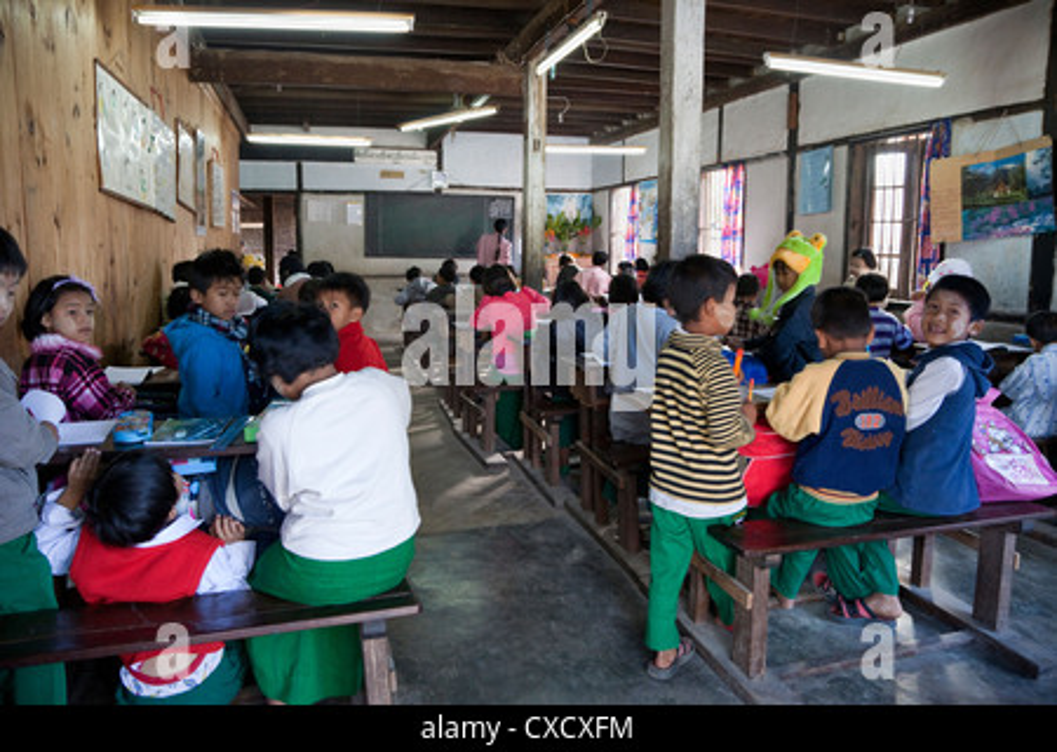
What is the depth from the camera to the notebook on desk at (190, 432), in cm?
224.4
